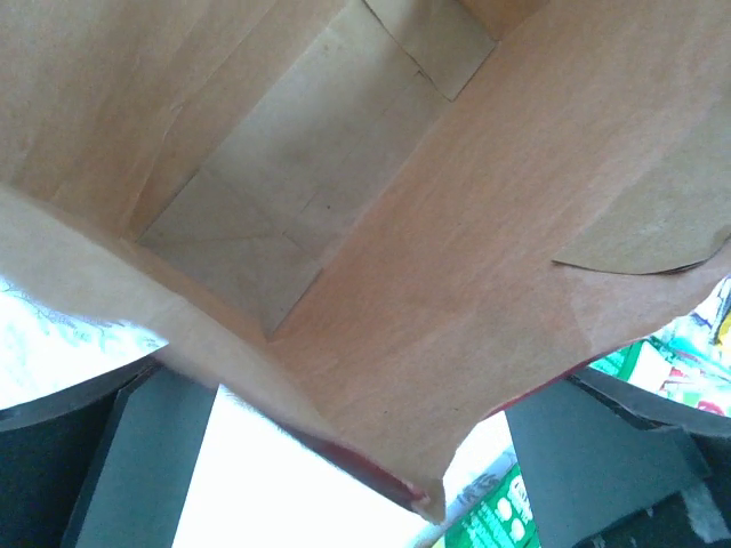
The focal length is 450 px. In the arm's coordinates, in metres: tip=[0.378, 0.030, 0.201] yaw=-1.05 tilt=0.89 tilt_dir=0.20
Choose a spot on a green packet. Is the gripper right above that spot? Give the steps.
Green packet: pixel (500, 522)
Where the gripper would land: (266, 294)
Gap right in the image ≈ 0.192 m
Gap up in the image ≈ -0.199 m
Image right, in the arm's axes = (cos(yaw), sin(yaw)) = (cos(-1.05), sin(-1.05)) = (0.498, -0.867)
Image up, in the arm's axes = (-sin(yaw), cos(yaw)) = (0.867, 0.498)
Move = gap right * image right + gap up * image up = 0.192 * (0.498, -0.867) + (-0.199) * (0.867, 0.498) = (-0.077, -0.266) m
Goal = tip + move = (0.378, 0.030) + (-0.077, -0.266) = (0.301, -0.236) m
Distance to move = sqrt((-0.077)^2 + (-0.266)^2) = 0.277 m
Lined up (within 0.02 m)? 0.277 >= 0.02, so no
